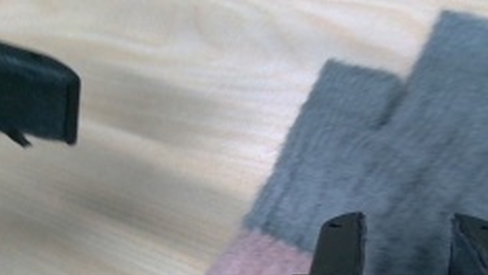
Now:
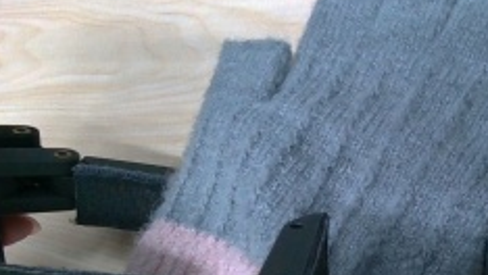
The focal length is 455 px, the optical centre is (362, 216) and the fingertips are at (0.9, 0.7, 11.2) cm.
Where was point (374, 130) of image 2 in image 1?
out of view
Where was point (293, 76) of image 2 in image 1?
[404, 112]
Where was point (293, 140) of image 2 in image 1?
[412, 177]
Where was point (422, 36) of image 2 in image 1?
out of view
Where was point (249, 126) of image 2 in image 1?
[360, 152]
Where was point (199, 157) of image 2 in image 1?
[298, 173]
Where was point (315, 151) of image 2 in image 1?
[430, 192]
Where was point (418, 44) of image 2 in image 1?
out of view
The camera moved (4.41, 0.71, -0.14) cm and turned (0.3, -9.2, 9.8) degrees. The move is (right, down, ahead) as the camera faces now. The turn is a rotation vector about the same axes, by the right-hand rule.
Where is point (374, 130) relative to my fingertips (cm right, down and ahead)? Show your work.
Same point in image 1: out of view, so can't triangulate
Estimated depth ≈ 10.4 cm
Right of the camera = (x - centre x) · depth / focal length = (374 - 362) · 10.4 / 455 = 0.3 cm
Down from the camera = (y - centre y) · depth / focal length = (130 - 216) · 10.4 / 455 = -2.0 cm
From the fingertips = (right, down, depth) - fingertips = (0.3, -2.0, 10.4) - (0.9, 0.7, 11.2) = (-0.6, -2.7, -0.8) cm
Between the fingers? no
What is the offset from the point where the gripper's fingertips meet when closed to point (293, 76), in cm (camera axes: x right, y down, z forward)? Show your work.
Same point in image 1: (404, 112)
Lens distortion: small
Corrected for the turn = (404, 112) rotated by (-0.3, 9.2, -9.8) degrees = (460, 100)
Shift in x = 460 - 293 = 167 px
Pixels from centre = 460 - 362 = 98 px
Depth = (focal length · move right - pixels from centre · move ahead) / shift = (455 · 4.41 - 98 · (-0.14)) / 167 = (2006.55 - (-13.72)) / 167 = 2020.27 / 167 = 12.1 cm
Right of the camera = (x - centre x) · depth / focal length = (293 - 362) · 12.1 / 455 = -1.8 cm
Down from the camera = (y - centre y) · depth / focal length = (76 - 216) · 12.1 / 455 = -3.7 cm
From the fingertips = (right, down, depth) - fingertips = (-1.8, -3.7, 12.1) - (0.9, 0.7, 11.2) = (-2.7, -4.4, 0.9) cm
Between the fingers? no
